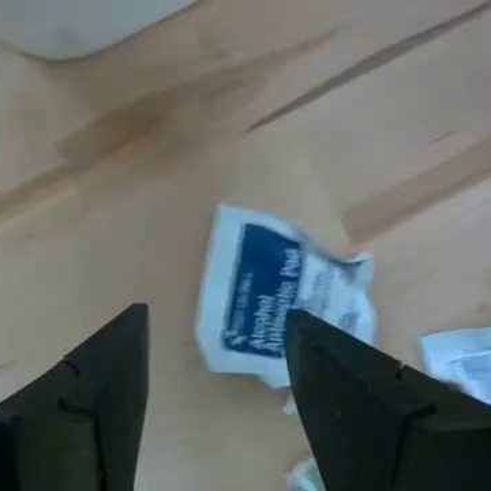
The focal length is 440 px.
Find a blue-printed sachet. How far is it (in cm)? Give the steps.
Position in the image: (270, 295)
Opposite edges: (199, 285), (375, 323)
Span in the image = sqrt((375 - 199)^2 + (323 - 285)^2) = 180 px
Actual span ≈ 5.2 cm
Depth = focal length * actual span / span in the image = 440 * 5.2 / 180 = 12.7 cm
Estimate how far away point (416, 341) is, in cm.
13.2
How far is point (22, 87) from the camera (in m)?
0.126
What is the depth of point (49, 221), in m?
0.129
